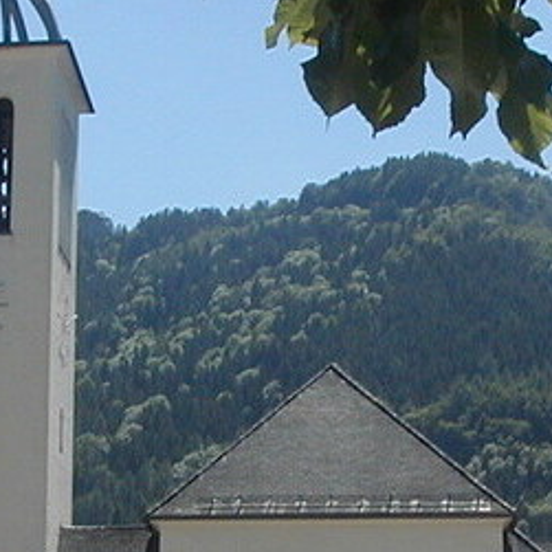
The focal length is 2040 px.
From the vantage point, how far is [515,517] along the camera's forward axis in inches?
2051

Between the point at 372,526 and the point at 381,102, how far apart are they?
4829 centimetres

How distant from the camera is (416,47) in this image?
3.78m

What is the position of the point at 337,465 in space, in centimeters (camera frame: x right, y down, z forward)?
(162, 499, 5369)

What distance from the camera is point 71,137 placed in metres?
57.6

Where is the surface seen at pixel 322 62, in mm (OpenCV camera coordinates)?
(88, -405, 3913)

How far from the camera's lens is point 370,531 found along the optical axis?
51.7 metres

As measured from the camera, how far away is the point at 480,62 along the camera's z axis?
3.73 meters

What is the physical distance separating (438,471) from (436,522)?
1.85 metres

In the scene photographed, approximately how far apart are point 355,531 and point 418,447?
12.1 ft

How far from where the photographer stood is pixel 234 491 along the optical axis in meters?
52.9

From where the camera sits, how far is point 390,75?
3781 millimetres

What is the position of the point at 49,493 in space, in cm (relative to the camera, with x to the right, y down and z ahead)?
(-583, 560, 5255)

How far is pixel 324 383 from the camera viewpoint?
57.3m

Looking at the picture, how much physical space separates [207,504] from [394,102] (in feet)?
161

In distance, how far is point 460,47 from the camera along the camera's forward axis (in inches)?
146
